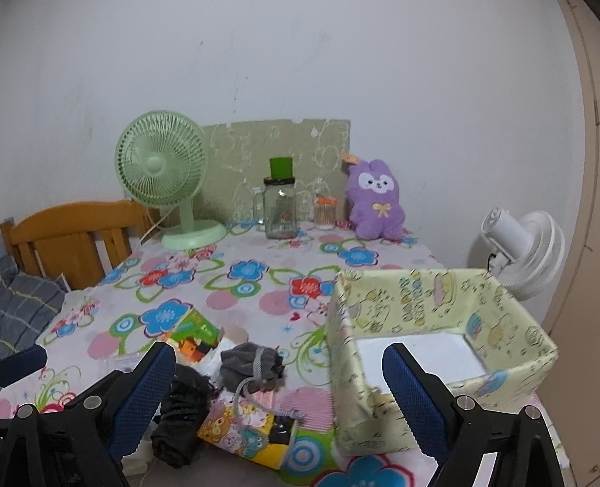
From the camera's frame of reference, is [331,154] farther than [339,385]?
Yes

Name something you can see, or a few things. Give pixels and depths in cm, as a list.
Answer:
- box (435,356): 26.6 cm

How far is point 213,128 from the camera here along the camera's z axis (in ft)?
2.154

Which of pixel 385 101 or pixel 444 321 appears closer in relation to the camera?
pixel 444 321

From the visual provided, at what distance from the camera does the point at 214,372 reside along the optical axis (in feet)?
0.768

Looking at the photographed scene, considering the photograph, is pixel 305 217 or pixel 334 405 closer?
pixel 334 405

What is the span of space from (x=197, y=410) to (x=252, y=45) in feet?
2.542

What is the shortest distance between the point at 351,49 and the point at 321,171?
36.2 cm

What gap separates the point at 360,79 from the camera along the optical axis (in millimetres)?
611

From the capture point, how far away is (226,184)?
0.716 metres

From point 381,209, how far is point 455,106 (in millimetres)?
425

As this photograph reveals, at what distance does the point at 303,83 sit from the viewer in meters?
0.617

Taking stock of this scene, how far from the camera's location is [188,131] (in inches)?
18.34

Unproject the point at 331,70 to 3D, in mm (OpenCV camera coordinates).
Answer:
(90, -455, 602)

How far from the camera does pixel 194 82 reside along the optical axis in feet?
1.973

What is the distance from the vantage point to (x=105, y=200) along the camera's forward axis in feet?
2.319

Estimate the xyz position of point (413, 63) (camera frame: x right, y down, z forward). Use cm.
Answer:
(32.2, -50.7, 58.3)

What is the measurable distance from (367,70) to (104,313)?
804mm
